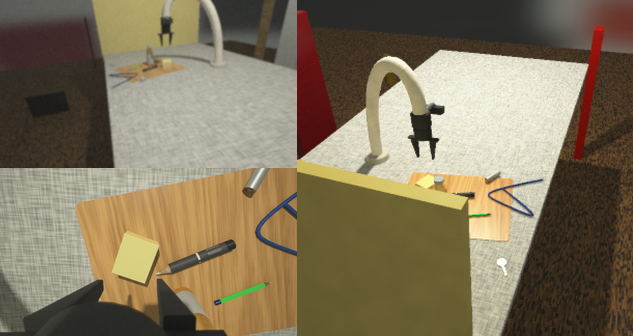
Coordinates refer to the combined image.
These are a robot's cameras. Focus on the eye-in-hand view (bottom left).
the marker seen at column 199, row 257 side-to-side offset from the fingertips:
right: 10cm
forward reach from the gripper tips to the marker seen at column 199, row 257:
12cm
fingertip approach offset of the box:
9cm
